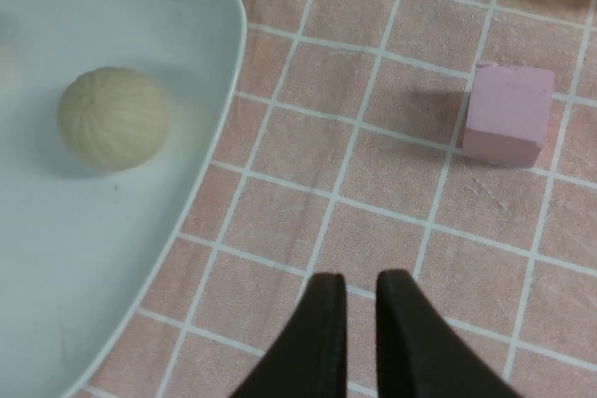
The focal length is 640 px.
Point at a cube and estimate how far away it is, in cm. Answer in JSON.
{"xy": [508, 112], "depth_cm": 28.1}
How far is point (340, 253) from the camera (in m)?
0.306
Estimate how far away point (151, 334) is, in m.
0.305
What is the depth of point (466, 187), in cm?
30.8
